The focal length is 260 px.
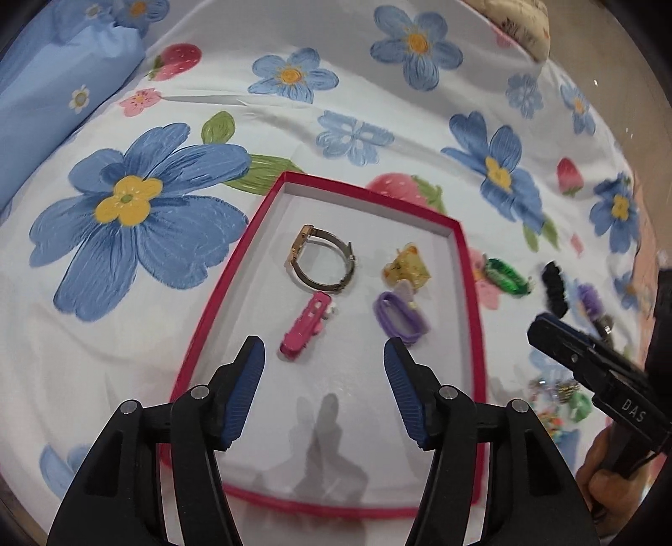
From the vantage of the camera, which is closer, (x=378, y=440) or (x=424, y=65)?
(x=378, y=440)

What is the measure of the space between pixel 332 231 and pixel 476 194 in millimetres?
262

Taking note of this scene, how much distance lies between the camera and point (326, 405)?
0.163 meters

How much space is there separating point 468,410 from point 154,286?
0.214 m

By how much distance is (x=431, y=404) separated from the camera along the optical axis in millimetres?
71

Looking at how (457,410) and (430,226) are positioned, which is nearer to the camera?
(457,410)

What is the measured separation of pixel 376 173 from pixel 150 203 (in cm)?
27.6

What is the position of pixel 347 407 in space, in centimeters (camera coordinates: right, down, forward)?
(1.7, 9.1, 16.5)

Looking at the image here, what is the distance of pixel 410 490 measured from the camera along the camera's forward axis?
13.1cm

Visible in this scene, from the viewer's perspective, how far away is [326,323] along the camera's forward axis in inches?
7.84

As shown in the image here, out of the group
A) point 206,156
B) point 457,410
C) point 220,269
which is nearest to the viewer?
point 457,410

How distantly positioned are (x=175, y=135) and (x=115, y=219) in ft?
0.494

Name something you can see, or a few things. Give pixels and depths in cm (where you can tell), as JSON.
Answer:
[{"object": "red-rimmed tray", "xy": [235, 273], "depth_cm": 19.5}, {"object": "purple hair tie", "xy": [399, 315]}, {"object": "gold watch", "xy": [321, 263], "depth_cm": 23.3}, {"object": "pink hair clip", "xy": [305, 326], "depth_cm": 18.4}, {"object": "black scrunchie", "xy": [555, 288]}, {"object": "green braided bracelet", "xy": [504, 275]}]

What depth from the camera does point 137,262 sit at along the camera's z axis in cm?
18.1

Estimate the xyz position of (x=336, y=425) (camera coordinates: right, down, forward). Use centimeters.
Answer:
(0.9, 10.1, 15.6)

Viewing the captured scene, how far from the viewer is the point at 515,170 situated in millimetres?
412

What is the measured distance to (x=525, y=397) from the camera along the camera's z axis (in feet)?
0.613

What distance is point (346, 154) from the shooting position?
0.329m
